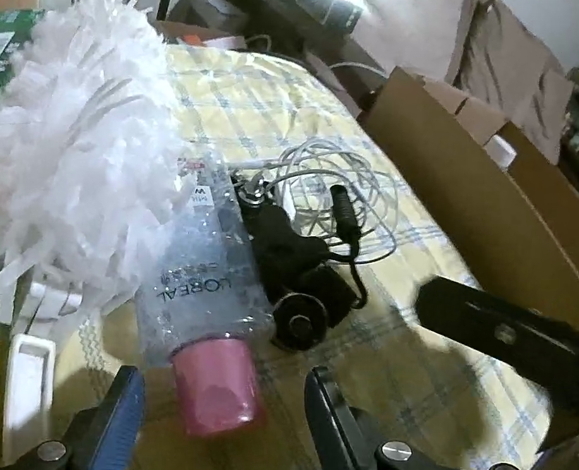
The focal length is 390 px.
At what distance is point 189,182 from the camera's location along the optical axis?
13.9 centimetres

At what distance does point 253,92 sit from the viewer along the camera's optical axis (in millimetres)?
299

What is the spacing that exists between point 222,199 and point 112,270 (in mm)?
63

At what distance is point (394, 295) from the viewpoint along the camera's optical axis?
0.685ft

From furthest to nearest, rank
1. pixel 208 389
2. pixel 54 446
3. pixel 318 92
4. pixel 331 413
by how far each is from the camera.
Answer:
pixel 318 92
pixel 208 389
pixel 331 413
pixel 54 446

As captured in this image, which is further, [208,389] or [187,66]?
[187,66]

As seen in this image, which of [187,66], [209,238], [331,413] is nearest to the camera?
[331,413]

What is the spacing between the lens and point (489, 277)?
267 millimetres

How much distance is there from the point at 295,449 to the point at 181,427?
0.04 metres

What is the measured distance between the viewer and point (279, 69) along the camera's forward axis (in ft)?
1.15

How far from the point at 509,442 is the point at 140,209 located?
0.715 ft

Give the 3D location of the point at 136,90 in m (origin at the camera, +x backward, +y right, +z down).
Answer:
(-0.118, -0.049, -0.050)

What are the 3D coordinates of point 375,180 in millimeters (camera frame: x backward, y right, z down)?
(-276, 62, -39)

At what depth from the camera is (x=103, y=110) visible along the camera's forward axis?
0.10m

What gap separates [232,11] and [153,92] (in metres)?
0.84

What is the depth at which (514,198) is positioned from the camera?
0.813 feet

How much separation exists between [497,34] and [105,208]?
4.894 ft

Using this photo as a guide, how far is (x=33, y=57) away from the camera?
11.5cm

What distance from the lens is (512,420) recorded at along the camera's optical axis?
0.18 meters

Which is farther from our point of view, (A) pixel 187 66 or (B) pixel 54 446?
(A) pixel 187 66

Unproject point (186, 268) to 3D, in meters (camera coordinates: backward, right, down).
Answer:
(-0.129, -0.035, 0.011)

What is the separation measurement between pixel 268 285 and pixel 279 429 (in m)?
0.06

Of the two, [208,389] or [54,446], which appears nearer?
[54,446]
